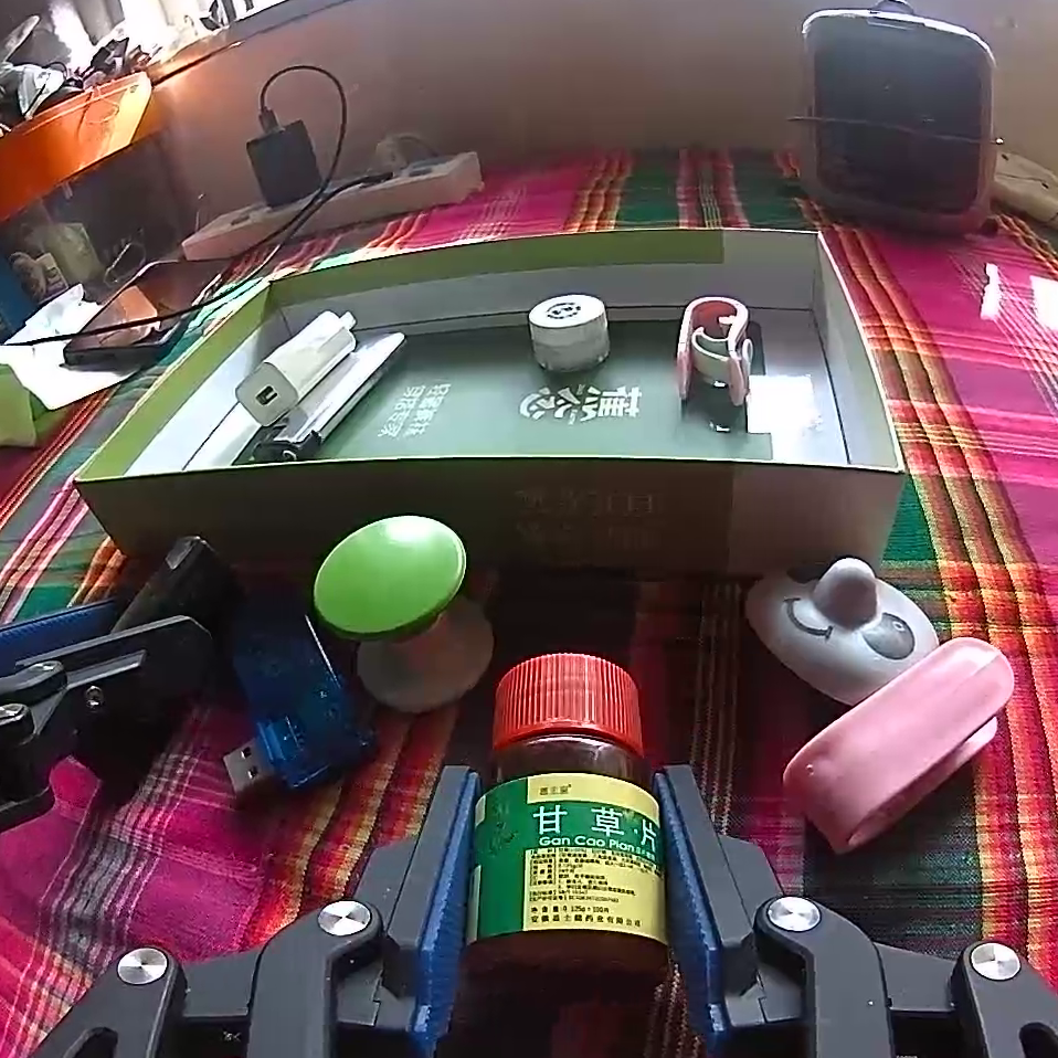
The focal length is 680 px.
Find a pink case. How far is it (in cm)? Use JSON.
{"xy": [922, 726], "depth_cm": 10.6}
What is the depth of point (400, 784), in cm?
13.9
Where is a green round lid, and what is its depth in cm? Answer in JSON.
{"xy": [388, 581], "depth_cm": 13.6}
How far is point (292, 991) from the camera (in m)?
0.064
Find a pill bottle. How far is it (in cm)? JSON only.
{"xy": [565, 835], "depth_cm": 9.5}
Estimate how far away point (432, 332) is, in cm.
26.7
